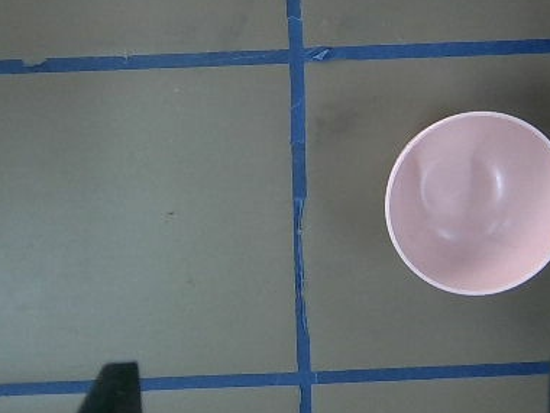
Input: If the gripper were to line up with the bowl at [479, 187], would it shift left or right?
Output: right
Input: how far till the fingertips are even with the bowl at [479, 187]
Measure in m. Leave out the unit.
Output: 0.313
